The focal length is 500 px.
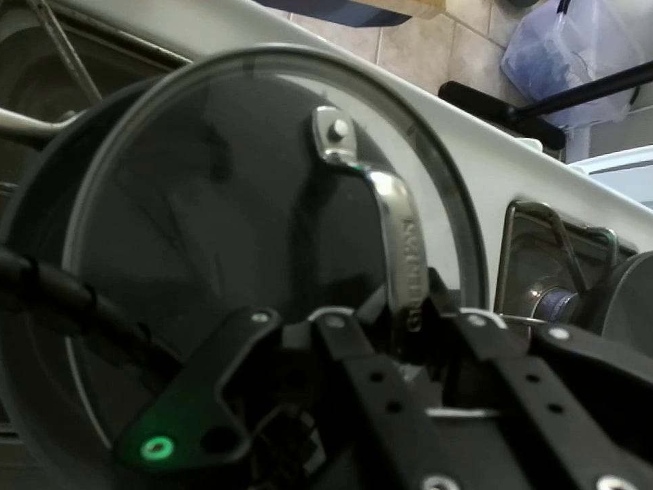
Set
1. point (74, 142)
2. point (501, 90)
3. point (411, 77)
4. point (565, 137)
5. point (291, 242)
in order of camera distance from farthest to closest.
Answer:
point (565, 137) → point (501, 90) → point (411, 77) → point (291, 242) → point (74, 142)

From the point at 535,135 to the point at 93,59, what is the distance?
186.6 centimetres

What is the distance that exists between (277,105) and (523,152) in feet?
1.08

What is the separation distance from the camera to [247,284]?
0.578 ft

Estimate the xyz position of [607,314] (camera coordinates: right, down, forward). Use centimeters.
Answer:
(20.7, 5.1, 37.4)

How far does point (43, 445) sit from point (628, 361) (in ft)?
0.50

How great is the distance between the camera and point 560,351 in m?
0.12

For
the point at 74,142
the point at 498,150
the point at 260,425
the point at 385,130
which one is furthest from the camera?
the point at 498,150

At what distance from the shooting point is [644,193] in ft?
2.17

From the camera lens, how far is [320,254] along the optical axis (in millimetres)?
184

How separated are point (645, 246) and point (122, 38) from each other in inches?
21.72

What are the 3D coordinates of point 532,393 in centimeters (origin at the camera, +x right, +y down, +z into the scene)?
(3.8, 2.7, 9.3)

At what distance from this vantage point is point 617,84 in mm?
1499

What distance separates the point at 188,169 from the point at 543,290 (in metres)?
0.41

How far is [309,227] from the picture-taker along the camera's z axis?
0.607ft

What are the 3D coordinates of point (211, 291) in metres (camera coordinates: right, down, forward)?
(-0.040, 0.016, 0.170)

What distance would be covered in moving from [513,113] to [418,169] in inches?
66.38

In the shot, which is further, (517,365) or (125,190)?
(125,190)

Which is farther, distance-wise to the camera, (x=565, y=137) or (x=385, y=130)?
(x=565, y=137)

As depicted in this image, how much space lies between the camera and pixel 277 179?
183mm

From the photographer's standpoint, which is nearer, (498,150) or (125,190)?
(125,190)

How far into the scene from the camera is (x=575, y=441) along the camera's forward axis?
0.256 ft

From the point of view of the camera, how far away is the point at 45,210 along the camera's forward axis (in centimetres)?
15.0
